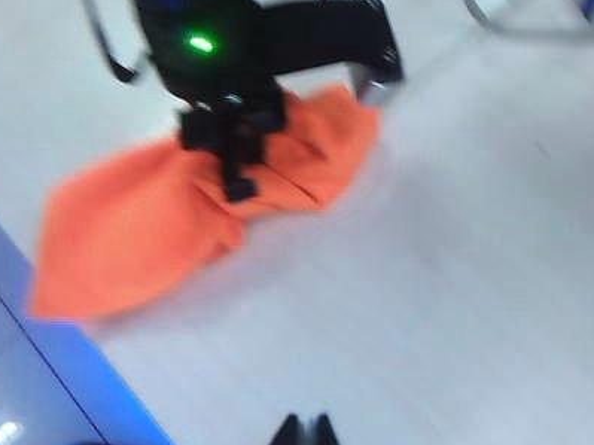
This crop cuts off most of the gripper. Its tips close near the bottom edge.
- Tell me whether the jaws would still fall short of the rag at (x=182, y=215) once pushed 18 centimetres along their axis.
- Yes
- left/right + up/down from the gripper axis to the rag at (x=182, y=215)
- It's 4.3 inches left and 6.3 inches down in the gripper's frame.
